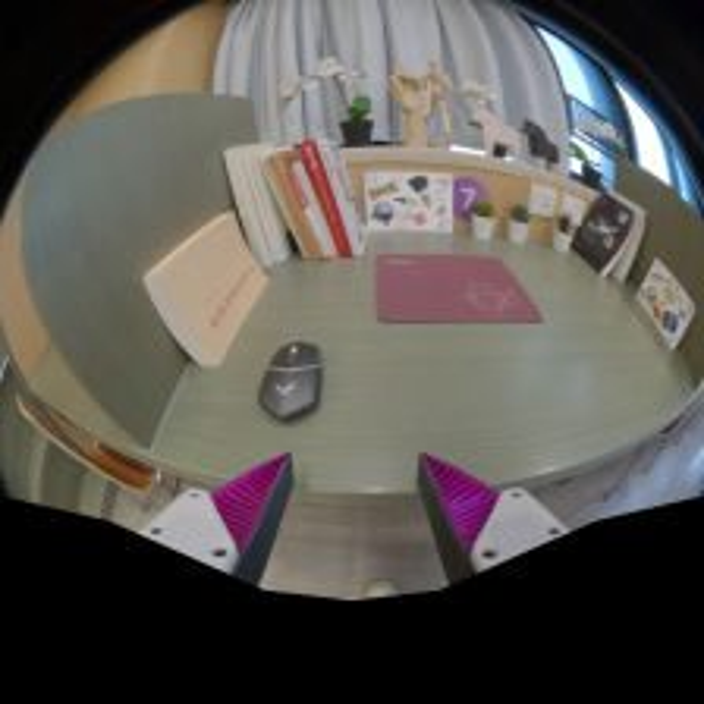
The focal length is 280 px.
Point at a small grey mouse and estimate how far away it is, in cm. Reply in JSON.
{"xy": [293, 385], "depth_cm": 27.3}
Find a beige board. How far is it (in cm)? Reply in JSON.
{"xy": [209, 290], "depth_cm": 33.6}
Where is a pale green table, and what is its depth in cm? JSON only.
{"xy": [535, 394], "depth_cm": 26.1}
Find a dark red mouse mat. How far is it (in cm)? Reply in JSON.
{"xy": [441, 290], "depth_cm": 41.6}
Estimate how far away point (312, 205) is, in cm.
45.6
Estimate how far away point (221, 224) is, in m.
0.36
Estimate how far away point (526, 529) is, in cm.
6.4
